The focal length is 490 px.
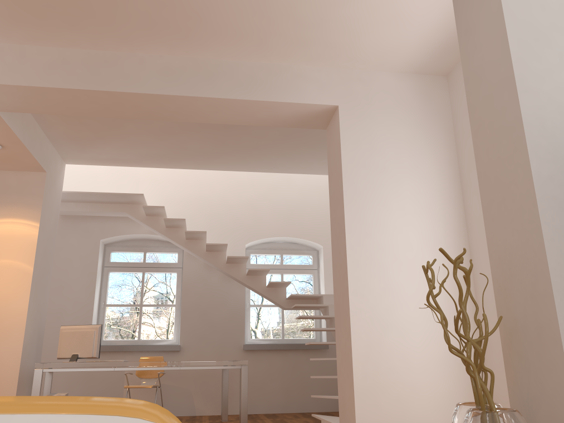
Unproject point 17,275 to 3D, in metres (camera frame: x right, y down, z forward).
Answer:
(-3.03, 0.73, 5.66)

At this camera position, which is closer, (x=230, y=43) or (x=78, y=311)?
(x=230, y=43)

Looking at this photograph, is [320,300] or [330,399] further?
[330,399]

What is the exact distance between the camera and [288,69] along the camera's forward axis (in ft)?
15.2

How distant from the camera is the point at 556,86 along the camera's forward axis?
6.33 ft

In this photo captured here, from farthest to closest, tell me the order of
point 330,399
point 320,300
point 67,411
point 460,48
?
1. point 330,399
2. point 320,300
3. point 460,48
4. point 67,411

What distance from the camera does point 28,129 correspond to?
542 cm

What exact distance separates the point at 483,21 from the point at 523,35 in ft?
0.74

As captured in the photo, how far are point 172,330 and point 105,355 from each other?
231 cm

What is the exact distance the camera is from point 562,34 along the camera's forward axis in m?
2.01

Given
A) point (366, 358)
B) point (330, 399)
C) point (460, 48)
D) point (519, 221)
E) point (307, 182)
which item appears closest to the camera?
point (519, 221)

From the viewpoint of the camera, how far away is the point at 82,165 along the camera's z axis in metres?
8.12

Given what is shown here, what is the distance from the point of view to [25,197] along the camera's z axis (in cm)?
593

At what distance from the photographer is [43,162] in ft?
19.4

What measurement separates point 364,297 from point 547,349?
2422mm

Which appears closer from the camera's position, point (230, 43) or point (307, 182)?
point (230, 43)

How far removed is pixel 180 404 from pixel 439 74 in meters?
5.71

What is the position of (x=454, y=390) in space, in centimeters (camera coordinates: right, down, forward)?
(139, 144, 396)

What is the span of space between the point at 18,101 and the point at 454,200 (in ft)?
13.2

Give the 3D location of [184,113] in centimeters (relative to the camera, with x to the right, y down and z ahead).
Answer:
(-93, -93, 471)

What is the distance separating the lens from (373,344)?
3.98m

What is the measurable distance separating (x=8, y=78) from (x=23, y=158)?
1.67 m

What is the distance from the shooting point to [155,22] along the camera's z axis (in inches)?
160
